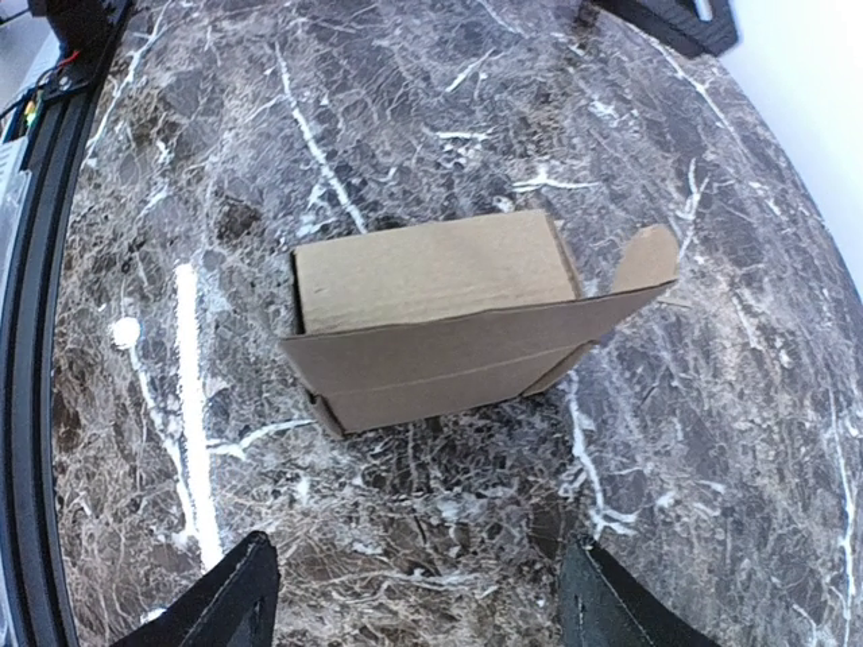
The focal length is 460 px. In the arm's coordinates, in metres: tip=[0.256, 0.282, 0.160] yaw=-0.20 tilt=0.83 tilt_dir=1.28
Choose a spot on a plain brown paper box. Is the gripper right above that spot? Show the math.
Plain brown paper box: pixel (418, 302)
Going straight down, the gripper lands at: (396, 523)
Error right in the image: about 0.004 m
Error up in the image: about 0.083 m
Image right, in the arm's axes = (cos(yaw), sin(yaw)) = (cos(-0.20), sin(-0.20)) = (0.980, -0.199)
Image up, in the arm's axes = (-sin(yaw), cos(yaw)) = (0.199, 0.980)
Move = error right * image right + error up * image up = 0.004 * (0.980, -0.199) + 0.083 * (0.199, 0.980) = (0.020, 0.081) m
Target = tip + move = (0.256, 0.282) + (0.020, 0.081) = (0.276, 0.363) m
Distance to move = sqrt(0.020^2 + 0.081^2) = 0.083 m
Lined up (within 0.02 m)? 0.083 >= 0.02, so no
